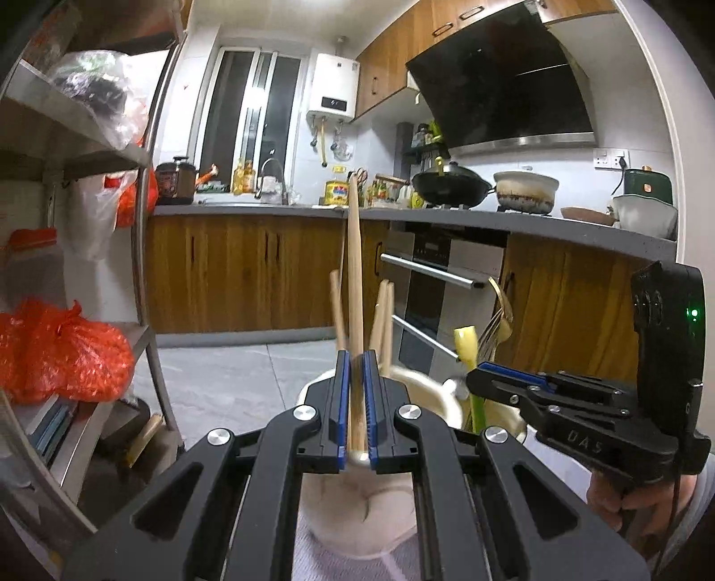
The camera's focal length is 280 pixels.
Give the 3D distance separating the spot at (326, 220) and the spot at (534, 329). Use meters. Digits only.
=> 1.22
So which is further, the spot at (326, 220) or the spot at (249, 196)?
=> spot at (249, 196)
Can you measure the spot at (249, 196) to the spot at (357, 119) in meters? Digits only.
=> 0.98
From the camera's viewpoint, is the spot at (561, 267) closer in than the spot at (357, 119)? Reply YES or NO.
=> YES.
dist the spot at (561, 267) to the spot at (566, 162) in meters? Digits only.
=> 0.76
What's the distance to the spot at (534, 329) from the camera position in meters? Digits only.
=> 0.52
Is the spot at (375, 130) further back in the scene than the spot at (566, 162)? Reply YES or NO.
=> YES.
